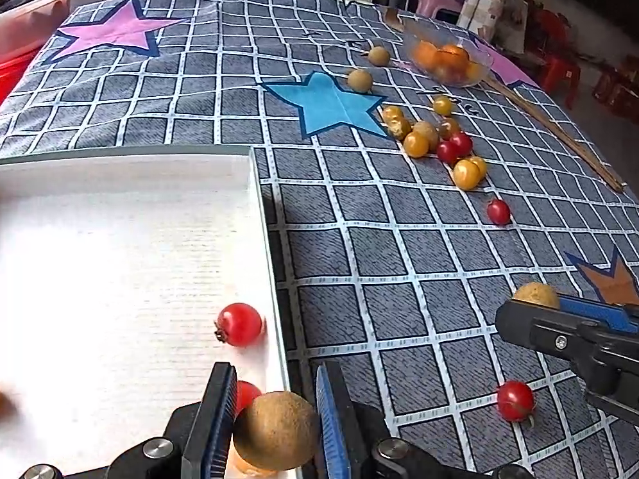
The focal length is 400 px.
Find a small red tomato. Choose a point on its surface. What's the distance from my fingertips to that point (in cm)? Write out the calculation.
Where the fingertips would meet: pixel (276, 374), depth: about 13.1 cm
Small red tomato: pixel (238, 324), depth: about 18.5 cm
Ahead = object depth - fingertip depth = 18.5 - 13.1 = 5.4 cm
Right of the fingertips: about -1.8 cm
Down from the fingertips: about -1.0 cm
Total distance = sqrt(ahead^2 + right^2 + down^2) = sqrt(5.4^2 + (-1.8)^2 + (-1.0)^2) = 5.8 cm
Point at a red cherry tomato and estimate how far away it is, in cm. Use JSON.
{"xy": [516, 401], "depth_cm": 17.6}
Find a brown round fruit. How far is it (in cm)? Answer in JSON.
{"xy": [278, 431], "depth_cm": 10.1}
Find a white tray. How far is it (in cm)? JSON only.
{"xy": [78, 277], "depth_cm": 20.5}
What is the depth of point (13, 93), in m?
0.32
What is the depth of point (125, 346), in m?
0.18
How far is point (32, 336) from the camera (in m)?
0.18
